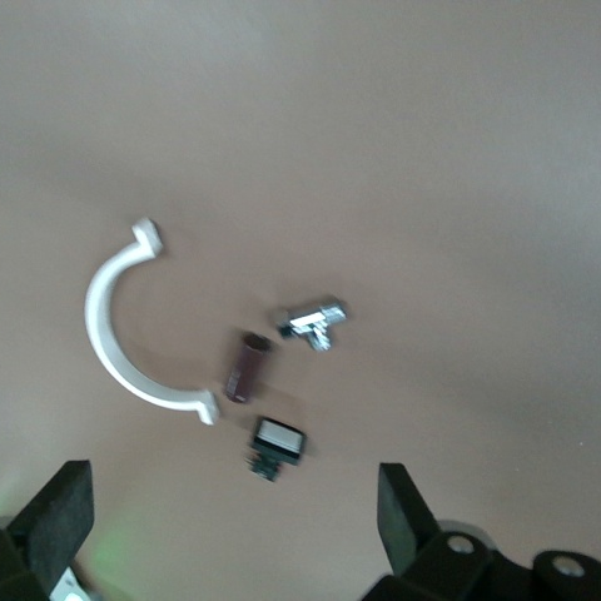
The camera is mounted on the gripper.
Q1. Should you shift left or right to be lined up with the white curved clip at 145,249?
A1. Left.

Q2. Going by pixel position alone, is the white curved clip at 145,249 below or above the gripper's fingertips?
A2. Above.

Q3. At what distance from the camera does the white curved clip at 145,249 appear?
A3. Approximately 0.421 meters.

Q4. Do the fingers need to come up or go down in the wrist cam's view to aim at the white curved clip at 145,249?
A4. Up.

